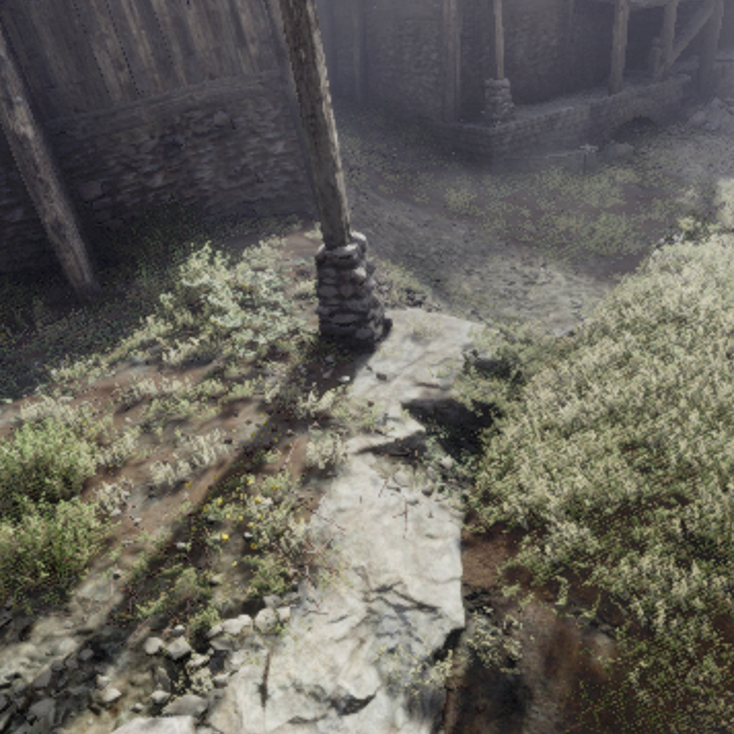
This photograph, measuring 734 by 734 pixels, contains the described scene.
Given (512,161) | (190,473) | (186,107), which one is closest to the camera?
(190,473)

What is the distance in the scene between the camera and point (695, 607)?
4.30 meters

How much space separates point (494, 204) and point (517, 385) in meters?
11.6

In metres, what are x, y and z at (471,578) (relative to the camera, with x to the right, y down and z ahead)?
(0.87, 1.75, 5.30)

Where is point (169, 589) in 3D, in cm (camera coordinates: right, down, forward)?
(-149, 170, 499)

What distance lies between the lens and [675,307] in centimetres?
681

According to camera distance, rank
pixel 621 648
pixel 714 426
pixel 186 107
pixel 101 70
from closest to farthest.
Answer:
1. pixel 621 648
2. pixel 714 426
3. pixel 101 70
4. pixel 186 107

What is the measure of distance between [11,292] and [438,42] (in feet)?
50.6

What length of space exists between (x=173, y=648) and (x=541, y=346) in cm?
577

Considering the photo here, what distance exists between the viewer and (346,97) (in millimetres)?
25720

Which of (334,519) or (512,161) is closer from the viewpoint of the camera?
(334,519)

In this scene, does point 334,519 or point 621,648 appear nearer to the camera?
point 621,648

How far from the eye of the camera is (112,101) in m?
11.9

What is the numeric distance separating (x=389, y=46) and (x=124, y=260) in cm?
1478

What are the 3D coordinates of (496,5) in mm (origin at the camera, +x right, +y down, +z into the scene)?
(3644, -10001, 18704)

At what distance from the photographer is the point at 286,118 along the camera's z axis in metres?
13.4

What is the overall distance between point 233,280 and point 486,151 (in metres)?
12.1

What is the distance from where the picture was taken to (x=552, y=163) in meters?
19.5

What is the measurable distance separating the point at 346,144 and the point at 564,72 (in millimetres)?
9157

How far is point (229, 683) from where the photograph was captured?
4450 mm

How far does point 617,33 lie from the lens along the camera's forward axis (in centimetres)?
2106

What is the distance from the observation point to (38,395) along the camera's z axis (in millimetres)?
8319

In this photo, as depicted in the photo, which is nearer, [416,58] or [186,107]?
[186,107]
